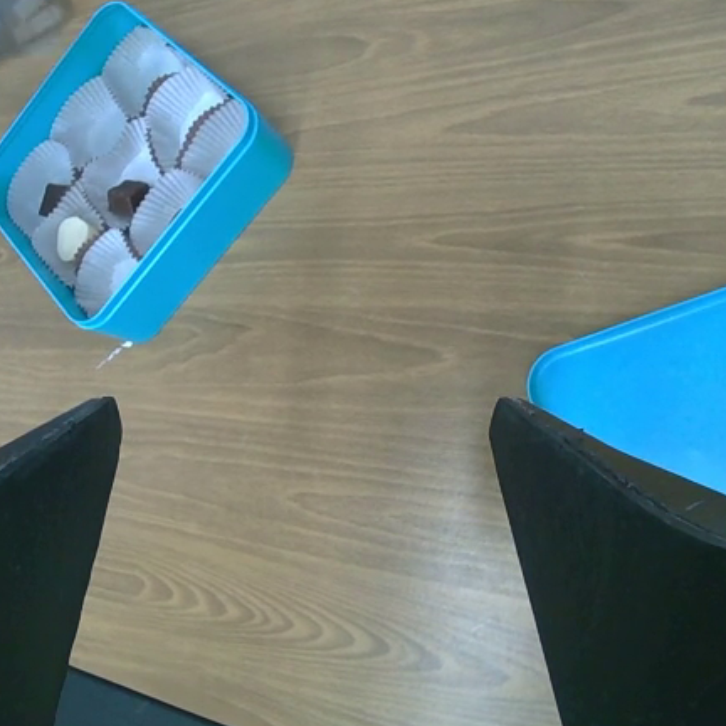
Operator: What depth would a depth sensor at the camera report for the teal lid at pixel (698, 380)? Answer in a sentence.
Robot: In camera coordinates, the teal lid at pixel (698, 380) has a depth of 31.6 cm.
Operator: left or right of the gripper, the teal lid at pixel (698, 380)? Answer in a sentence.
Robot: Relative to my fingers, the teal lid at pixel (698, 380) is on my right.
